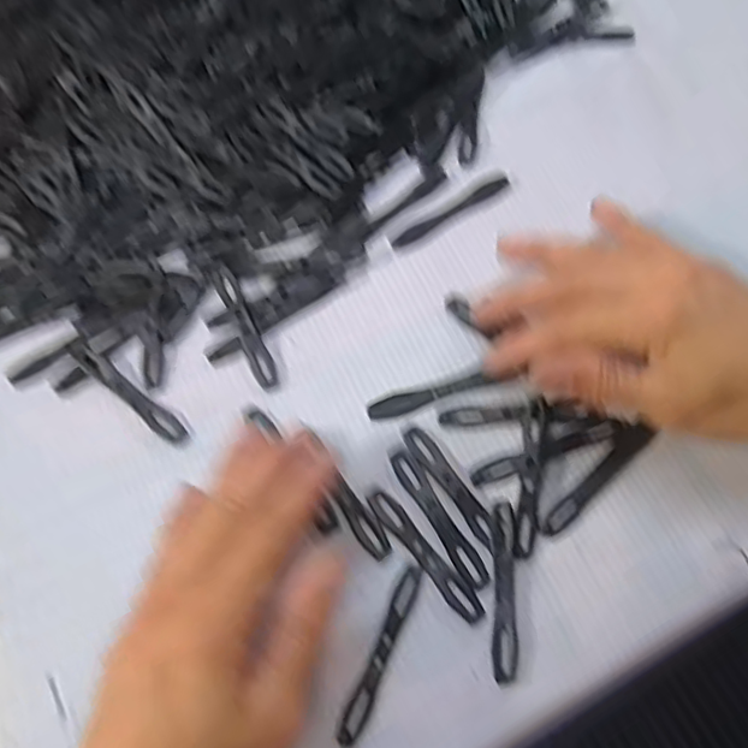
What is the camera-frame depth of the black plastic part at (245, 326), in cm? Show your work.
Opposite edges: (217, 268), (272, 387)
Physical span across the line of sight ≈ 6.2 cm
Span in pixels = √((272 − 217)² + (387 − 268)²) = 131 px
Focal length ≈ 720 px
Depth = focal length × physical span ÷ span in pixels = 720 × 6.2 ÷ 131 = 34.1 cm
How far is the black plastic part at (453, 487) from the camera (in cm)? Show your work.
Opposite edges: (403, 437), (491, 547)
Physical span across the line of sight ≈ 6.0 cm
Span in pixels = √((491 − 403)² + (547 − 437)²) = 141 px
Depth = focal length × physical span ÷ span in pixels = 720 × 6.0 ÷ 141 = 30.6 cm
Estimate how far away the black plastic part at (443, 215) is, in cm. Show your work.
Opposite edges: (392, 248), (508, 177)
Physical span across the line of sight ≈ 6.8 cm
Span in pixels = √((508 − 392)² + (248 − 177)²) = 136 px
Depth = focal length × physical span ÷ span in pixels = 720 × 6.8 ÷ 136 = 36.0 cm
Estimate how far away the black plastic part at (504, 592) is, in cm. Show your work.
Opposite edges: (505, 500), (504, 685)
Physical span across the line of sight ≈ 7.4 cm
Span in pixels = √((505 − 504)² + (685 − 500)²) = 185 px
Depth = focal length × physical span ÷ span in pixels = 720 × 7.4 ÷ 185 = 28.8 cm
